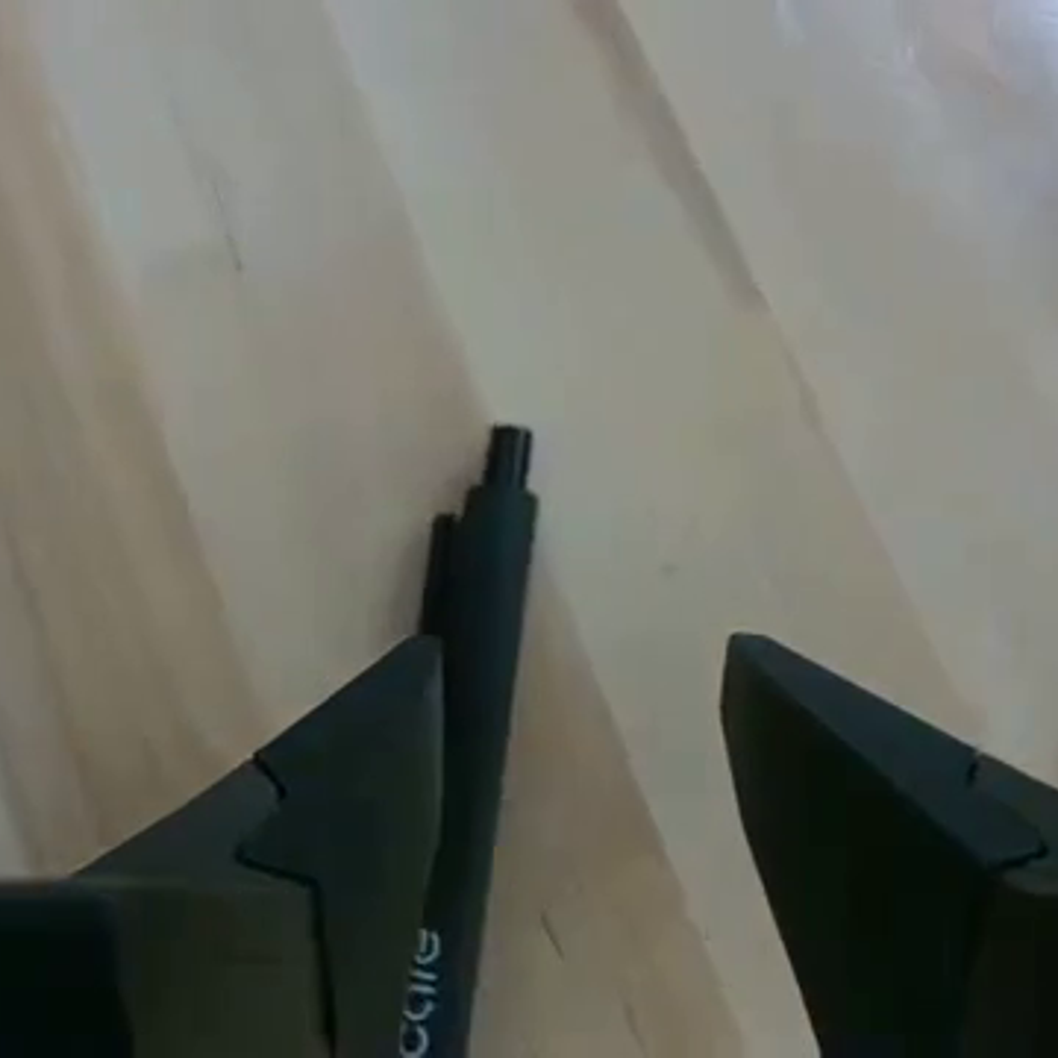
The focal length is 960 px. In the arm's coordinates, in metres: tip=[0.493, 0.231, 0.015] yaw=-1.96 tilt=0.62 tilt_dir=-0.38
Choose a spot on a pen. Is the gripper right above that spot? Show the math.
Pen: pixel (471, 706)
Spot straight below the gripper: (594, 703)
Error right in the picture ≈ -0.017 m
Error up in the picture ≈ -0.001 m
Picture right, in the arm's axes = (cos(yaw), sin(yaw)) = (cos(-1.96), sin(-1.96)) = (-0.379, -0.925)
Picture up, in the arm's axes = (-sin(yaw), cos(yaw)) = (0.925, -0.379)
Move = error right · picture right + error up · picture up = -0.017 · (-0.379, -0.925) + (-0.001) · (0.925, -0.379) = (0.006, 0.016) m
Goal = tip + move = (0.493, 0.231) + (0.006, 0.016) = (0.499, 0.247) m
Length of the move = √(0.006² + 0.016²) = 0.017 m
Lined up (within 0.02 m)? 0.017 < 0.02, so yes
